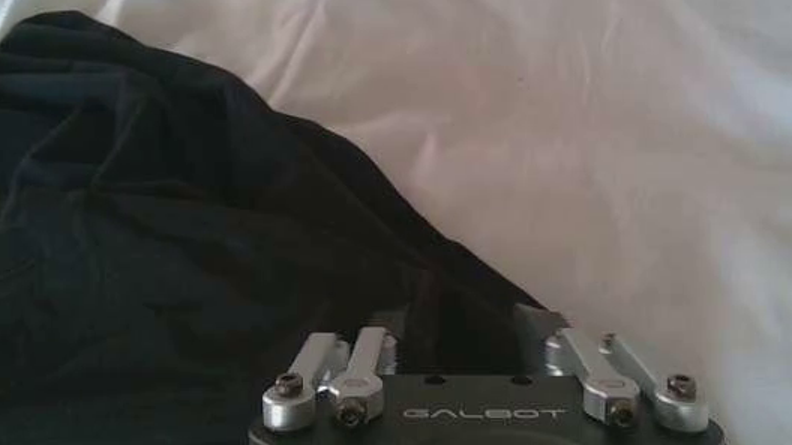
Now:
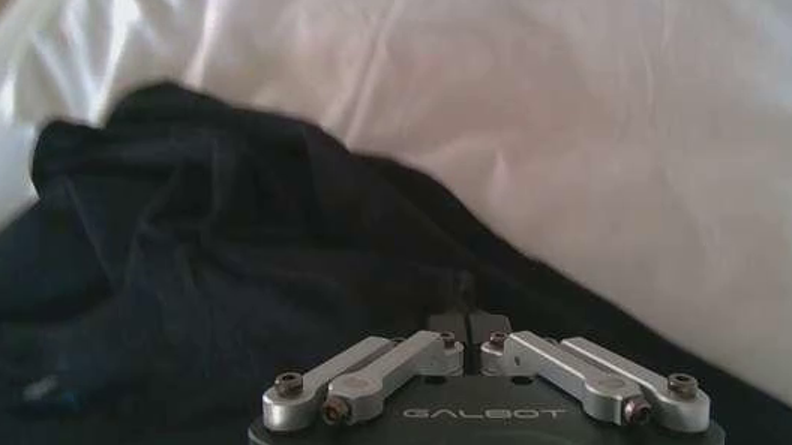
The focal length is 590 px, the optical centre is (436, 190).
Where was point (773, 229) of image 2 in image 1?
[688, 237]
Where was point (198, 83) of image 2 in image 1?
[113, 20]
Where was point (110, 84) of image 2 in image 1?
[9, 7]
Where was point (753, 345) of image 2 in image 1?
[659, 347]
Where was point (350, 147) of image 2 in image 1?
[273, 107]
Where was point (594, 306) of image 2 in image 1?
[510, 296]
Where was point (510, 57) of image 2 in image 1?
[452, 38]
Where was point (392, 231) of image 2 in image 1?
[309, 199]
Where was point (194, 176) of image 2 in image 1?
[94, 117]
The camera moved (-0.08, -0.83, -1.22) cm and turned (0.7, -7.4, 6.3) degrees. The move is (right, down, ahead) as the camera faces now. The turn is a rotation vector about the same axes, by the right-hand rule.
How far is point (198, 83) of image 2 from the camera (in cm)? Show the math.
Match in image 1: (113, 20)
Lens distortion: small
Corrected for the turn = (113, 20) rotated by (-0.7, 7.4, -6.3) degrees = (192, 68)
Shift in y = 68 - 83 = -15 px
Pixels from centre = 68 - 190 = -122 px
Depth = (focal length · move down - pixels from centre · move ahead) / shift = (590 · (-0.83) - (-122) · (-1.22)) / (-15) = (-489.7 - 148.84) / (-15) = -638.54 / (-15) = 42.6 cm
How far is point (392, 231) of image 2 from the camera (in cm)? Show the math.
Match in image 1: (309, 199)
Lens distortion: small
Corrected for the turn = (309, 199) rotated by (-0.7, 7.4, -6.3) degrees = (389, 215)
Shift in y = 215 - 231 = -16 px
Pixels from centre = 215 - 190 = 25 px
Depth = (focal length · move down - pixels from centre · move ahead) / shift = (590 · (-0.83) - 25 · (-1.22)) / (-16) = (-489.7 - (-30.5)) / (-16) = -459.2 / (-16) = 28.7 cm
